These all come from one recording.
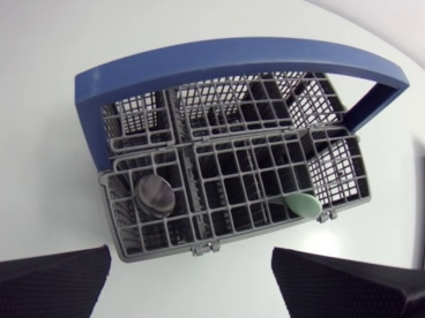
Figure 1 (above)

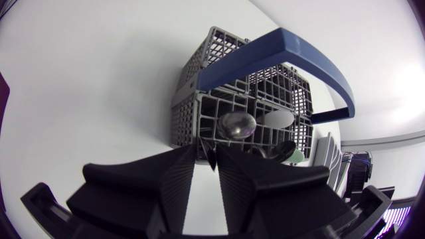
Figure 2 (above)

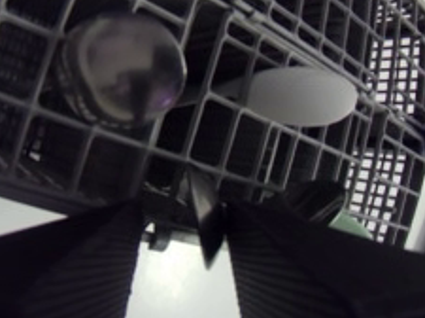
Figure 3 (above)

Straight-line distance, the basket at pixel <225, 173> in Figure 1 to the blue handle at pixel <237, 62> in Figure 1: four inches.
